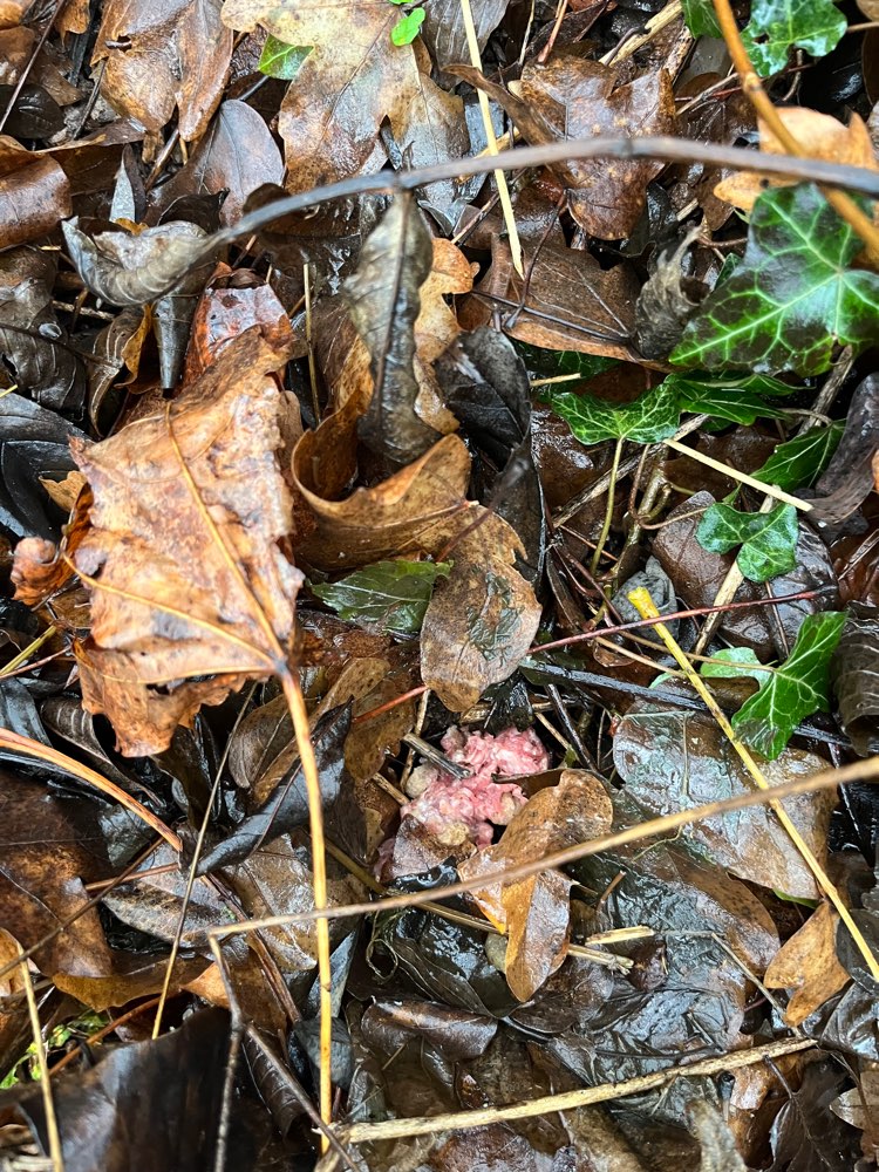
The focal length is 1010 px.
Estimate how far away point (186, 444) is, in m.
0.185
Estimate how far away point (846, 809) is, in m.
0.218
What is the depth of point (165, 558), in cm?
18.0
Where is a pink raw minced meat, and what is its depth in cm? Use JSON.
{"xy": [477, 789], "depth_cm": 22.1}
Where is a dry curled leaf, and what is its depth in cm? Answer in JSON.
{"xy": [188, 551], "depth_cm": 17.8}
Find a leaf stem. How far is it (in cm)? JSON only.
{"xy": [319, 879], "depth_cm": 17.9}
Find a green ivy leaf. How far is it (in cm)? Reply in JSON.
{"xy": [791, 687], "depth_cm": 20.7}
